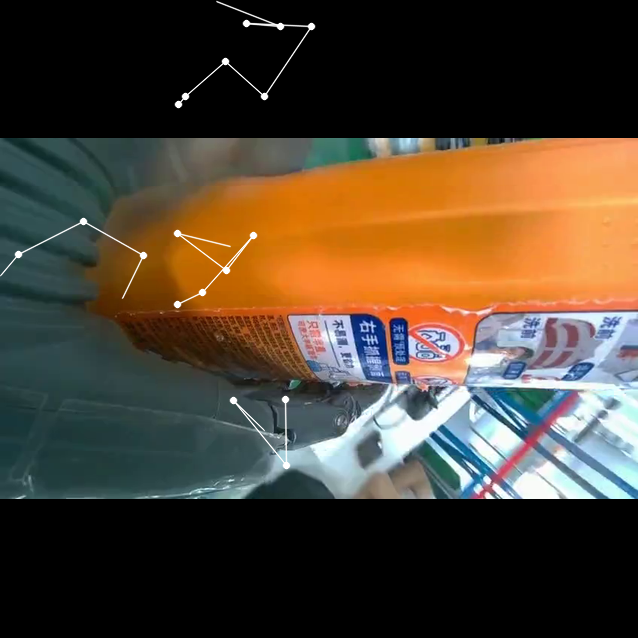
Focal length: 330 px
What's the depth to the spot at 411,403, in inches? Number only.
34.3
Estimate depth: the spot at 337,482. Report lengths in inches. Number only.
35.0
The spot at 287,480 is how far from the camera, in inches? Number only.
28.2
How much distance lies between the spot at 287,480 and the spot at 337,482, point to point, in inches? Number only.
9.0
